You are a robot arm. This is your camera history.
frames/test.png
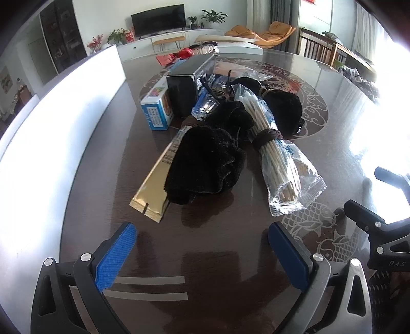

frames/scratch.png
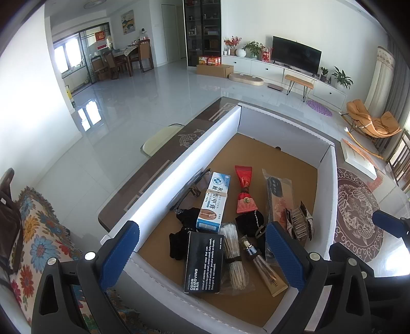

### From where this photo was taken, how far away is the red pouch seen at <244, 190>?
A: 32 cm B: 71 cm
A: 32 cm

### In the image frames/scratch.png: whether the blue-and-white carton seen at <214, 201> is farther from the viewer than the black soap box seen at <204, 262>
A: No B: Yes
B: Yes

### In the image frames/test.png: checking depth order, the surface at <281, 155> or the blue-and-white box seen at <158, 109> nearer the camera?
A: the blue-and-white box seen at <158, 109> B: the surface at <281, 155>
B: the surface at <281, 155>

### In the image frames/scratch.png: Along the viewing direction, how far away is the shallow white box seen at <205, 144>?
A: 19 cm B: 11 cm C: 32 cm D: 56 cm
C: 32 cm

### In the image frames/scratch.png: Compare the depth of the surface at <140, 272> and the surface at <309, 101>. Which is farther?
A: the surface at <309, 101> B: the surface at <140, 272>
A: the surface at <309, 101>

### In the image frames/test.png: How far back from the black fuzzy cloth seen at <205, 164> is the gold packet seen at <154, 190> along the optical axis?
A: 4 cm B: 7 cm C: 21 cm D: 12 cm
A: 4 cm

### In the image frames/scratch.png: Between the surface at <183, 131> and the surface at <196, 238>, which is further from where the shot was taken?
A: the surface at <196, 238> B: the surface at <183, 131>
B: the surface at <183, 131>

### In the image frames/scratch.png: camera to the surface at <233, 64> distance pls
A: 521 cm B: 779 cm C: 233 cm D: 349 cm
C: 233 cm

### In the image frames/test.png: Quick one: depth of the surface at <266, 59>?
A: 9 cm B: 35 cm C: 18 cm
B: 35 cm

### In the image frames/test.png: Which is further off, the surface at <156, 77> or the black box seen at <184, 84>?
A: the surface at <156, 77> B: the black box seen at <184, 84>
A: the surface at <156, 77>

